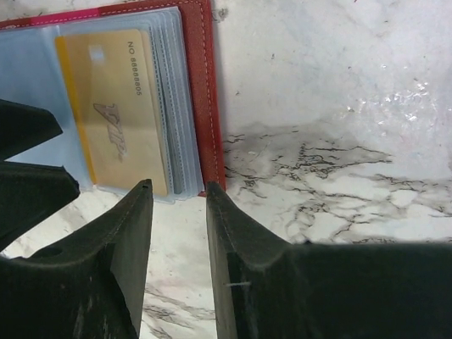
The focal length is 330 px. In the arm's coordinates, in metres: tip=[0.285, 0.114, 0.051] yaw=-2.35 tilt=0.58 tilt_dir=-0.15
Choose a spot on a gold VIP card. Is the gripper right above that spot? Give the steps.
Gold VIP card: at (107, 66)
Going straight down, the gripper lands at: (201, 160)
Gap right in the image ≈ -0.044 m
Gap up in the image ≈ 0.048 m
Image right, in the arm's axes = (cos(yaw), sin(yaw)) = (cos(-2.35), sin(-2.35)) = (-0.703, -0.711)
Image up, in the arm's axes = (-sin(yaw), cos(yaw)) = (0.711, -0.703)
Move = gap right × image right + gap up × image up = -0.044 × (-0.703, -0.711) + 0.048 × (0.711, -0.703) = (0.065, -0.002) m
Target = tip + move = (0.285, 0.114) + (0.065, -0.002) = (0.350, 0.112) m
Distance to move = √(0.065² + (-0.002)²) = 0.065 m
Lined up (within 0.02 m)? 0.065 ≥ 0.02, so no
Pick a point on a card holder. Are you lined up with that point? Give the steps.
Card holder: at (187, 30)
Going straight down, the gripper lands at: (201, 160)
Gap right in the image ≈ -0.007 m
Gap up in the image ≈ 0.064 m
Image right, in the arm's axes = (cos(yaw), sin(yaw)) = (cos(-2.35), sin(-2.35)) = (-0.703, -0.711)
Image up, in the arm's axes = (-sin(yaw), cos(yaw)) = (0.711, -0.703)
Move = gap right × image right + gap up × image up = -0.007 × (-0.703, -0.711) + 0.064 × (0.711, -0.703) = (0.050, -0.040) m
Target = tip + move = (0.285, 0.114) + (0.050, -0.040) = (0.335, 0.074) m
Distance to move = √(0.050² + (-0.040)²) = 0.064 m
Lined up (within 0.02 m)? 0.064 ≥ 0.02, so no
